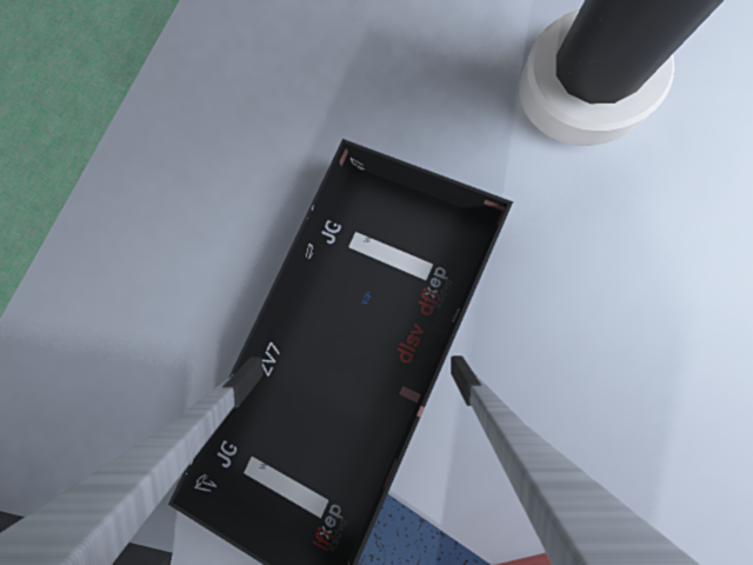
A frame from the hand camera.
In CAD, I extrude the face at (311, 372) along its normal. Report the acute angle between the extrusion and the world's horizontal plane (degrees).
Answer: 90°
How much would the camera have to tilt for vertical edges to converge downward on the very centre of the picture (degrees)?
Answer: 10°
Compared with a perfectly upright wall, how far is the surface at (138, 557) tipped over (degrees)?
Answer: 0°
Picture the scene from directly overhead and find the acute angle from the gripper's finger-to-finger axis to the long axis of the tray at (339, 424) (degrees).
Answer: 65°
